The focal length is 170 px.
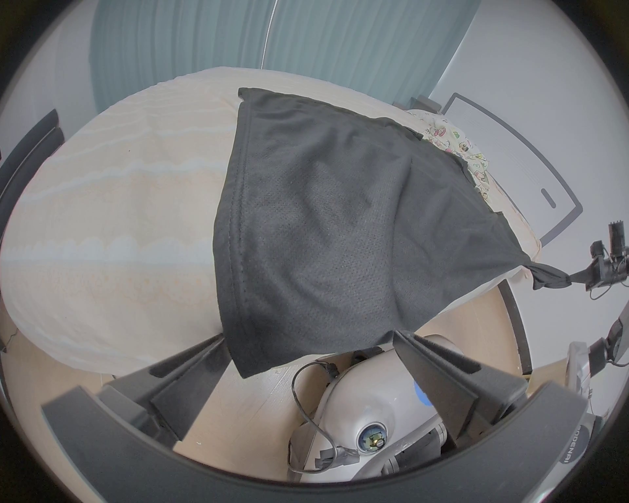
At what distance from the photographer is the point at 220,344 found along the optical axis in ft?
0.242

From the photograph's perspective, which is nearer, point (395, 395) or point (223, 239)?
point (223, 239)

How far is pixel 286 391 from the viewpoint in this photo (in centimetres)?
37.7

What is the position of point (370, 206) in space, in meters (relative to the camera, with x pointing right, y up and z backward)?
(0.043, 0.034, -0.123)

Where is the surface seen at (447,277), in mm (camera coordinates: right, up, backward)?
(124, -24, -131)

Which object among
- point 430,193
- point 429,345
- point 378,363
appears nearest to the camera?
point 429,345

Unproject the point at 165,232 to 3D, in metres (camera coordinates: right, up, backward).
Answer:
(-0.082, 0.011, -0.076)

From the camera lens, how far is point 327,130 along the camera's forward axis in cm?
18.9

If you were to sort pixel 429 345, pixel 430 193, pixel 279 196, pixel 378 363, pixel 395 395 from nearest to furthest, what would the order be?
pixel 429 345, pixel 279 196, pixel 430 193, pixel 395 395, pixel 378 363

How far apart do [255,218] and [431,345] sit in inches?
4.34

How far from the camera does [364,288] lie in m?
0.092

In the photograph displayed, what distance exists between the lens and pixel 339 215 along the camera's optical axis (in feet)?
0.359

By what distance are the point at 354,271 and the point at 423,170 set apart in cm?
23.0

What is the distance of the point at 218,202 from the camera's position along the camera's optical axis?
3.74 inches

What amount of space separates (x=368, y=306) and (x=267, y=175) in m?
0.106

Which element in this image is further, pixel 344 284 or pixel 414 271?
pixel 414 271

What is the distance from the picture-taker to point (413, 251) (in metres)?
0.126

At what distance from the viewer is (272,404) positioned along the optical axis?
34.8cm

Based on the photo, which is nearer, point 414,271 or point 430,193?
point 414,271

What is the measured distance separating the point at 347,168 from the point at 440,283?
0.433 ft

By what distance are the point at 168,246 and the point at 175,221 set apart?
0.016 metres

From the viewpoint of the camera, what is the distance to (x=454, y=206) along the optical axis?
0.180m
